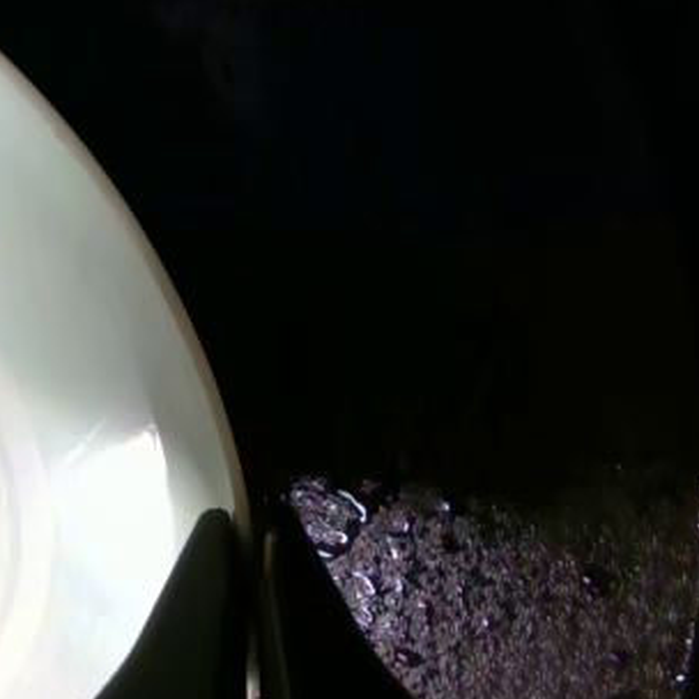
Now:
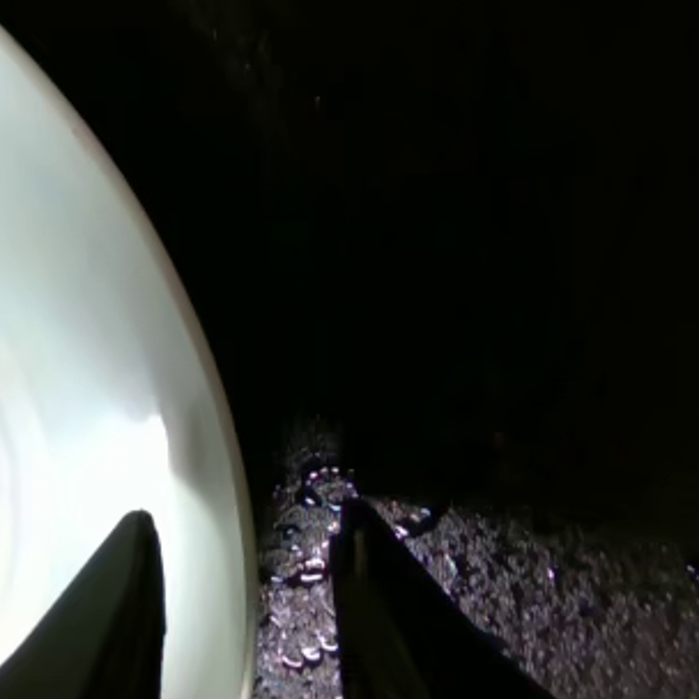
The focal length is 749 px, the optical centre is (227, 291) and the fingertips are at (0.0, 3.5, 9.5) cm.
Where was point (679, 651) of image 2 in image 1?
[580, 660]
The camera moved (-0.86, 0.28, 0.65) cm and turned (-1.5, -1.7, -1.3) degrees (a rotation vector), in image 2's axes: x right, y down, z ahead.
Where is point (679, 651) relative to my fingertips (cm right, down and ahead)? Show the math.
In image 1: (580, 660)
Lens distortion: small
Corrected for the turn = (580, 660) rotated by (1.5, 1.7, 1.3) degrees = (595, 649)
Parallax in x = 595 - 679 = -84 px
Pixels from centre = 595 - 227 = 368 px
Depth = (focal length × move right - pixels from centre × move ahead) / parallax = (749 × (-0.86) - 368 × 0.65) / (-84) = (-644.14 - 239.2) / (-84) = -883.34 / (-84) = 10.5 cm
Right of the camera = (x - centre x) × depth / focal length = (679 - 227) × 10.5 / 749 = 6.3 cm
Down from the camera = (y - centre y) × depth / focal length = (651 - 291) × 10.5 / 749 = 5.0 cm
Offset = (right, down, depth) - fingertips = (6.3, 5.0, 10.5) - (0.0, 3.5, 9.5) = (6.3, 1.5, 1.0) cm
Between the fingers? no
